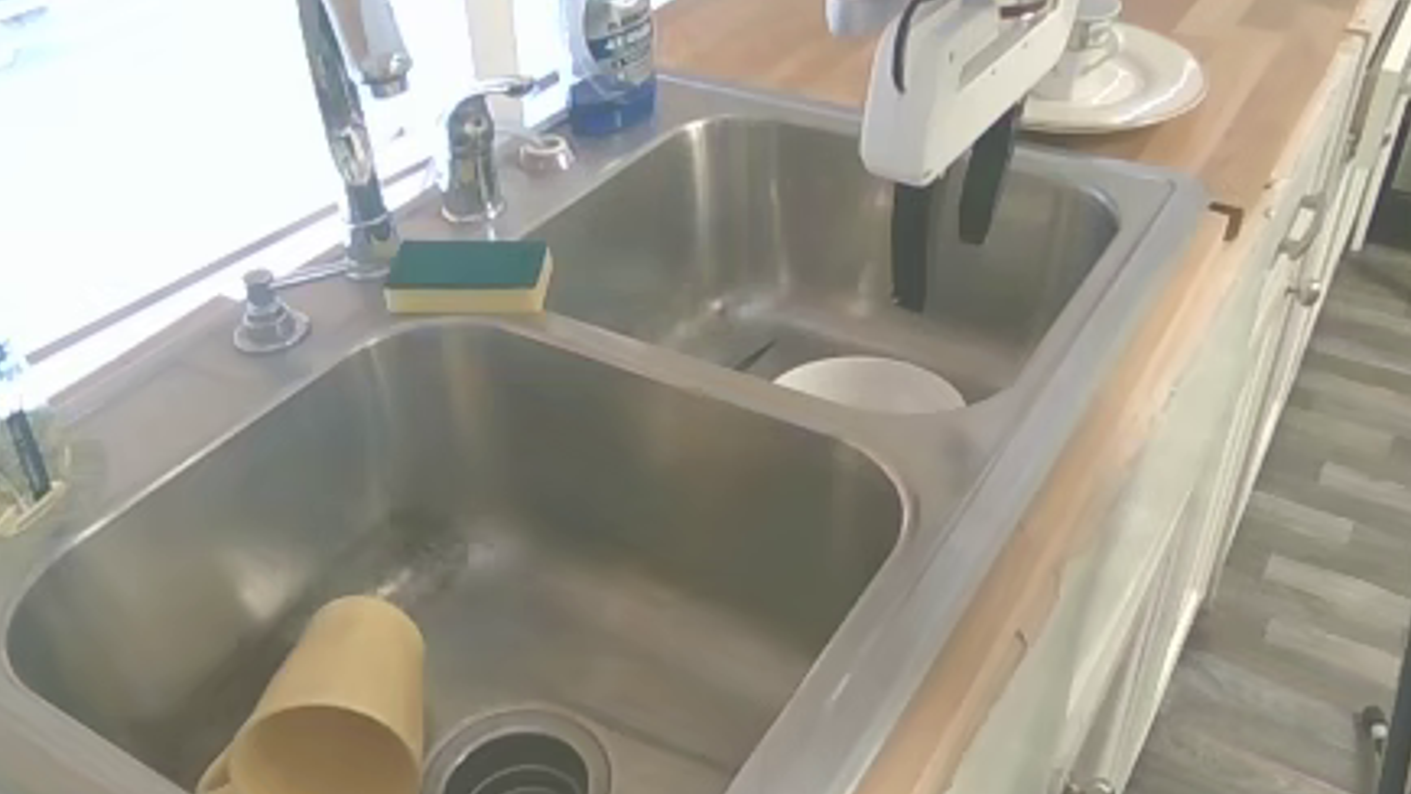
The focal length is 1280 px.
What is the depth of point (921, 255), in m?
0.68
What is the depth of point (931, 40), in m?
0.58
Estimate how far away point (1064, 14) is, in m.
0.71
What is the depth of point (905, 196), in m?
0.66
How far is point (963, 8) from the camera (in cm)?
60.1
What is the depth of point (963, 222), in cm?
76.6
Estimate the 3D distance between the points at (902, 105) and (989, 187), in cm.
17.1
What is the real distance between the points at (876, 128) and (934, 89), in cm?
3.5
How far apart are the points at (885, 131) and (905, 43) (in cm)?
4.5
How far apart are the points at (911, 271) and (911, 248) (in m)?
0.02
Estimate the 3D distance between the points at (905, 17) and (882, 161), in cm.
7.1
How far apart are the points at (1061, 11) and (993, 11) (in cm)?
11.3
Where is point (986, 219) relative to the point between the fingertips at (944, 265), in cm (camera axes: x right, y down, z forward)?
2.8, -2.8, 1.7
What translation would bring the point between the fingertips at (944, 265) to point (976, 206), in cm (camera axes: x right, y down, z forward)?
2.2, -3.6, 1.7
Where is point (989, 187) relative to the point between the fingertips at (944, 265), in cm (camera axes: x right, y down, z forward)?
2.8, -4.6, 0.6
